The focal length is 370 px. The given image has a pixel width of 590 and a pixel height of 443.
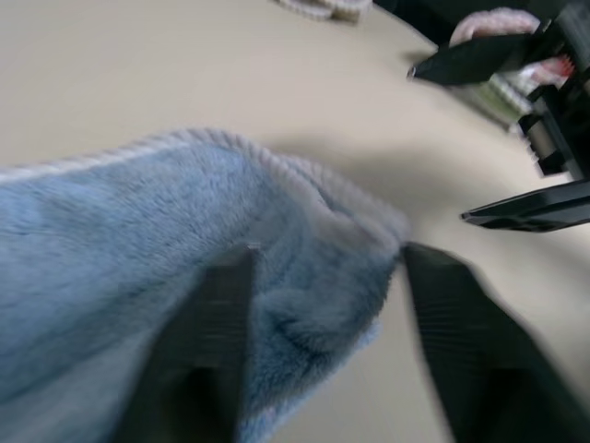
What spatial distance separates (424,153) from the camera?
0.31 meters

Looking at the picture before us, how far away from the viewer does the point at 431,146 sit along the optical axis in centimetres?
32.7

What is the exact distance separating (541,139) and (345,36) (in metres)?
0.35

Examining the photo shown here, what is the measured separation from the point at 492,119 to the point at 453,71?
0.30 m

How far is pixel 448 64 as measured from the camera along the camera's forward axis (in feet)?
0.59

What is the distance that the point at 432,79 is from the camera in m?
0.19

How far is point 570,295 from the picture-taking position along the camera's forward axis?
0.25 m

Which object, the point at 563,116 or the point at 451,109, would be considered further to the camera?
the point at 451,109

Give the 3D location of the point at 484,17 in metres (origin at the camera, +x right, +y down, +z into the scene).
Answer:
(0.226, -0.245, 0.429)

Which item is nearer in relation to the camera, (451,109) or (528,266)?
(528,266)

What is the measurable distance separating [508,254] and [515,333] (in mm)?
213

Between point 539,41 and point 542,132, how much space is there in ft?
0.15

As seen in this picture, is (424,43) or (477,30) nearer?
(477,30)

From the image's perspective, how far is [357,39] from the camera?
46.7 cm

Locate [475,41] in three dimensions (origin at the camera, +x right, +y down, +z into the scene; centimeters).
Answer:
(8.6, -8.7, 17.2)

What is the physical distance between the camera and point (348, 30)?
48.0 cm

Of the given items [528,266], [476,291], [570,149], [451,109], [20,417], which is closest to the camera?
[476,291]

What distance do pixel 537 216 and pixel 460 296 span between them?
11.5 cm

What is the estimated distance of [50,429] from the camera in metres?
0.12

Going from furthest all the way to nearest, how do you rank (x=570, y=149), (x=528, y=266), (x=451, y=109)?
1. (x=451, y=109)
2. (x=528, y=266)
3. (x=570, y=149)

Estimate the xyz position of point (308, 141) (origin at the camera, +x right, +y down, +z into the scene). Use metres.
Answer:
(0.009, -0.058, 0.259)

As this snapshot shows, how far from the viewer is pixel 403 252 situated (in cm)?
10.5

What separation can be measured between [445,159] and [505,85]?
0.599 ft
